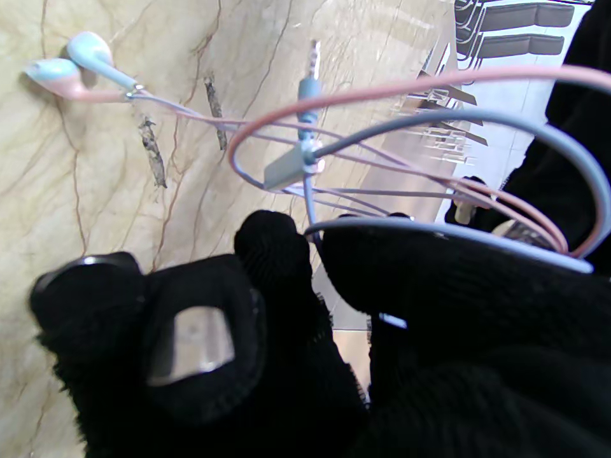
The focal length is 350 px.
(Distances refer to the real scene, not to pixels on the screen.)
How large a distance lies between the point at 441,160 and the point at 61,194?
653 mm

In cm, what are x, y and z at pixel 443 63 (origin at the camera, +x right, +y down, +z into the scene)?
(37.5, -44.9, 93.0)

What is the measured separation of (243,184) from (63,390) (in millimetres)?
173

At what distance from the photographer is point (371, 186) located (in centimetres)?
63.6

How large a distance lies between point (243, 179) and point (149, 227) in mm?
88

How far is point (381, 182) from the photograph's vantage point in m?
0.644

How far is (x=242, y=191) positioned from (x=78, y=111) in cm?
14.1

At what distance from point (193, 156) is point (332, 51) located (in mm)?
205

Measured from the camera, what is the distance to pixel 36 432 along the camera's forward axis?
0.605ft

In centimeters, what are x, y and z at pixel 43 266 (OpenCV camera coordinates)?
(-11.9, 1.7, 16.0)

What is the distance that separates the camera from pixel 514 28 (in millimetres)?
917

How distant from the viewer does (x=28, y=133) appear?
13.8 centimetres

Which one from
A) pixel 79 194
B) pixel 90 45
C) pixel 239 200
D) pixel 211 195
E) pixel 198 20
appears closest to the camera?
pixel 90 45

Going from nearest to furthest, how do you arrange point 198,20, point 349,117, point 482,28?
point 198,20 → point 349,117 → point 482,28

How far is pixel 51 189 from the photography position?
0.500 ft

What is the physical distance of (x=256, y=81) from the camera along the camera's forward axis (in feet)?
0.832

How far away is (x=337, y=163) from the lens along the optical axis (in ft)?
1.517

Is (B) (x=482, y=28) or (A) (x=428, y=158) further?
(B) (x=482, y=28)

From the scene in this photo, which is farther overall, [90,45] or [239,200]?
[239,200]

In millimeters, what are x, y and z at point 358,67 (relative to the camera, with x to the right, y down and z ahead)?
(64, -194, 416)

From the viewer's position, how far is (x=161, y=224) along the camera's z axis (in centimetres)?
21.6

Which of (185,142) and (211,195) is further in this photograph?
(211,195)

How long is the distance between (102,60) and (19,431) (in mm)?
183
